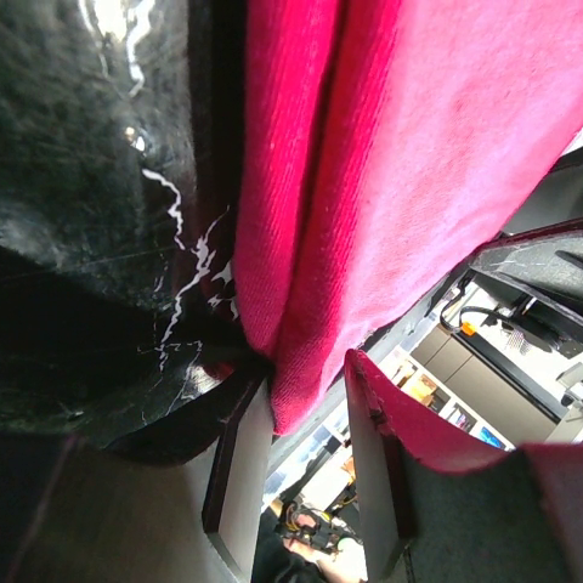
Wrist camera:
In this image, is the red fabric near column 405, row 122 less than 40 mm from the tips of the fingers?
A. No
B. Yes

A

